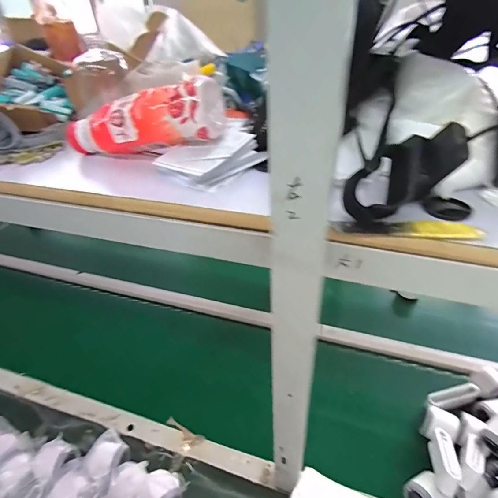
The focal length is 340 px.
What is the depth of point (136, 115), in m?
0.364
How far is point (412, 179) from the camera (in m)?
0.247
